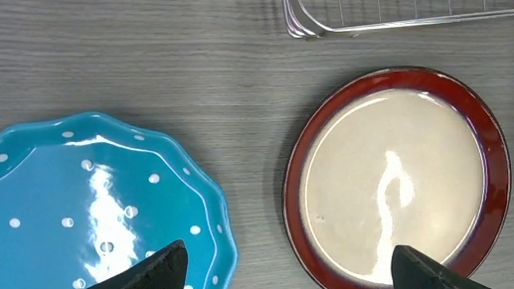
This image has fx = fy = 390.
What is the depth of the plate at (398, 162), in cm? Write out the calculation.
Actual size ≈ 20.1 cm
Edge pixels: (287, 233), (502, 137)
Size in pixels = √((502 − 287)² + (233 − 137)²) = 235 px
Depth = focal length × actual size / size in pixels = 390 × 20.1 / 235 = 33.4 cm
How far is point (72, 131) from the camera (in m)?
0.259
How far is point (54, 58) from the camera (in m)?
0.265
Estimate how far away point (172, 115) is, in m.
0.288
